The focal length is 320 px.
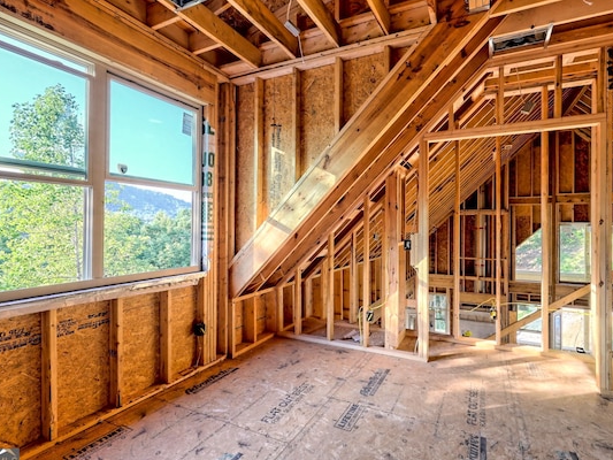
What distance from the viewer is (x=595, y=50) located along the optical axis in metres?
2.69

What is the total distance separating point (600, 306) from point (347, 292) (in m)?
3.47

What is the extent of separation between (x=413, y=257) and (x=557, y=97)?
1933mm

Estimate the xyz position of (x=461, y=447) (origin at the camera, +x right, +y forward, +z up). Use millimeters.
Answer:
(996, 2060, -1393)

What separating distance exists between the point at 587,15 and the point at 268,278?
3.65m

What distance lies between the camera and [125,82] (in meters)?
2.54

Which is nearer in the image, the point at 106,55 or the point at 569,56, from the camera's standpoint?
the point at 106,55

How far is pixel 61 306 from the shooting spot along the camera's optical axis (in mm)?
2137

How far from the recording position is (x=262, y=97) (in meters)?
3.26

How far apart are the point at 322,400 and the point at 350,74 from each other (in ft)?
9.08

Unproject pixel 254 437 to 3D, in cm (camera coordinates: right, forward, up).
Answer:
(-34, 219, -139)

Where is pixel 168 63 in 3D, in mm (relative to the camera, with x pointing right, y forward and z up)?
(-1172, 2770, 1417)

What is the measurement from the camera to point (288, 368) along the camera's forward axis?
3.26 meters

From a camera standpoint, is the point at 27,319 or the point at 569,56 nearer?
the point at 27,319

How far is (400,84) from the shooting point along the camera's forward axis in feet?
8.35

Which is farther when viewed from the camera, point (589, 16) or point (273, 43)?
point (273, 43)

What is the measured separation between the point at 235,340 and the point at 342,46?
10.2ft

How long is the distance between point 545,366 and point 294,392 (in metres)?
2.56

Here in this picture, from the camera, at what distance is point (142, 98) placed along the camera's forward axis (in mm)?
2691

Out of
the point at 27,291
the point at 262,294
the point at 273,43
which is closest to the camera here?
the point at 27,291

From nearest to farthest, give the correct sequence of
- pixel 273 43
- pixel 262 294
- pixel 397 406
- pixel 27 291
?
1. pixel 27 291
2. pixel 397 406
3. pixel 273 43
4. pixel 262 294

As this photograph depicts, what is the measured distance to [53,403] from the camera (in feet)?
7.02

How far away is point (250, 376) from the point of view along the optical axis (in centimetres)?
308
